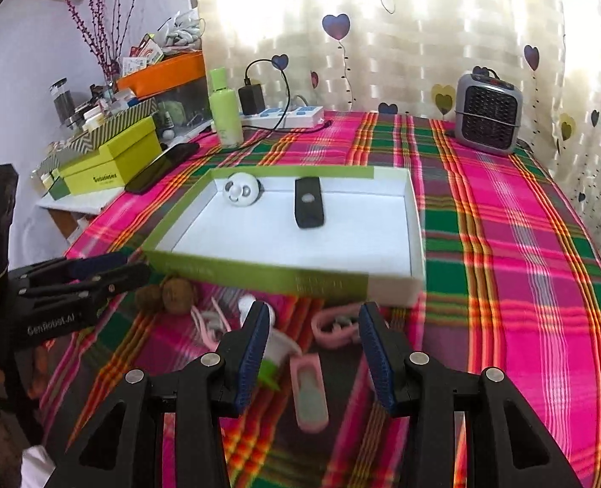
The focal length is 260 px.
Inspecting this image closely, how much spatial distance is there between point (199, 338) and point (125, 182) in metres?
0.42

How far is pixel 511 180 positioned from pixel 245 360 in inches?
15.98

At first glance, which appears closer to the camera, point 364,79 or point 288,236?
point 288,236

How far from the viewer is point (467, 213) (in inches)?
9.54

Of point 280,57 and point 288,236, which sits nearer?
point 288,236

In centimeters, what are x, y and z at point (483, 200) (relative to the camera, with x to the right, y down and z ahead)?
(21.8, -5.1, 25.4)

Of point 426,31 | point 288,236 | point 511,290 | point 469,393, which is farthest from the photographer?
point 426,31

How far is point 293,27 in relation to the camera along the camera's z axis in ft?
1.53

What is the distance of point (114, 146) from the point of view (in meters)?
0.38

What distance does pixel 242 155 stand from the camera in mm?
415

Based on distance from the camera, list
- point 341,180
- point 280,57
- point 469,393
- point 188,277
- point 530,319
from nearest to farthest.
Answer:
1. point 469,393
2. point 530,319
3. point 188,277
4. point 341,180
5. point 280,57

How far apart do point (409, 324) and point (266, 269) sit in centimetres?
10.9

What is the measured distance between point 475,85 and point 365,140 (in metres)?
0.21

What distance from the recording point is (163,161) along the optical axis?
43.7cm

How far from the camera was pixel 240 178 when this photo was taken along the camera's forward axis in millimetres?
294

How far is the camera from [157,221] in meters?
0.31

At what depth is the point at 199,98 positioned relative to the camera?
0.60 m

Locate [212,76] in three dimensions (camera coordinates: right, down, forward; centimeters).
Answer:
(-15.4, -28.7, 36.6)

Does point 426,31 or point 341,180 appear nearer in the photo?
point 341,180

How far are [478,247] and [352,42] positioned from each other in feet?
1.64

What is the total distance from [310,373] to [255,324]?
0.203ft

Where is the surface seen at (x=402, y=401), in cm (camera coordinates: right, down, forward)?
(2.9, 4.6, 6.3)

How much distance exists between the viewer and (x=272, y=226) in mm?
266
